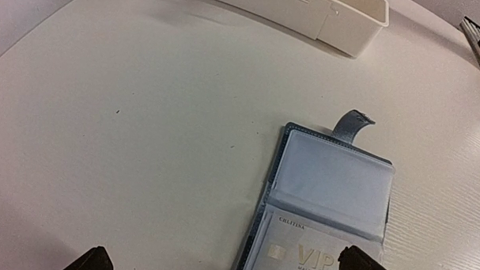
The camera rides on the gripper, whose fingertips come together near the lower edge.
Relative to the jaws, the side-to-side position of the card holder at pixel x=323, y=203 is 75 millimetres to the right.
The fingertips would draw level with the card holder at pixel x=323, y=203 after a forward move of 84 millimetres.
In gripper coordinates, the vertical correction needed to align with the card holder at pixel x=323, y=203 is 44 millimetres down.
